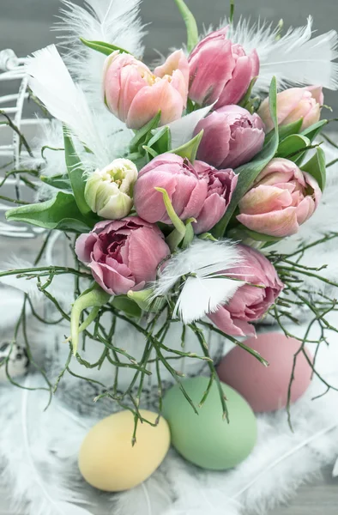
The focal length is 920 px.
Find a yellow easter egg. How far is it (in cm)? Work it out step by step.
Pixel: (120, 452)
Endpoints: (82, 475), (167, 425)
Span in the image = √((167 − 82)² + (475 − 425)²) = 99 px
Physical span ≈ 5.5 cm
Depth = focal length × physical span ÷ span in the image = 920 × 5.5 ÷ 99 = 51.1 cm
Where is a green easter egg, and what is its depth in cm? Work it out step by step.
Pixel: (210, 425)
Endpoints: (167, 391), (247, 456)
Span in the image = √((247 − 167)² + (456 − 391)²) = 103 px
Physical span ≈ 5.9 cm
Depth = focal length × physical span ÷ span in the image = 920 × 5.9 ÷ 103 = 52.7 cm
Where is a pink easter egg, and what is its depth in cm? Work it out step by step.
Pixel: (269, 377)
Endpoints: (218, 373), (311, 369)
Span in the image = √((311 − 218)² + (373 − 369)²) = 93 px
Physical span ≈ 5.8 cm
Depth = focal length × physical span ÷ span in the image = 920 × 5.8 ÷ 93 = 57.4 cm
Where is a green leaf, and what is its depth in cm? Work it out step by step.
Pixel: (252, 166)
Endpoints: (220, 237), (274, 77)
Span in the image = √((274 − 220)² + (237 − 77)²) = 169 px
Physical span ≈ 8.1 cm
Depth = focal length × physical span ÷ span in the image = 920 × 8.1 ÷ 169 = 44.1 cm
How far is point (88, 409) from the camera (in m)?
0.576
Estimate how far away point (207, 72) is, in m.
0.444
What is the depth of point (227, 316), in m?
0.440
